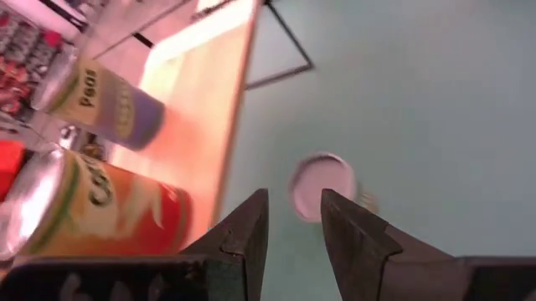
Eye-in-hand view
[request] Which side of the image is free of the bare silver lid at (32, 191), left or right?
[reply] right
[request] To drag the bare silver lid away from the centre of the photo, which way should it be pulled, right or left?
[reply] left
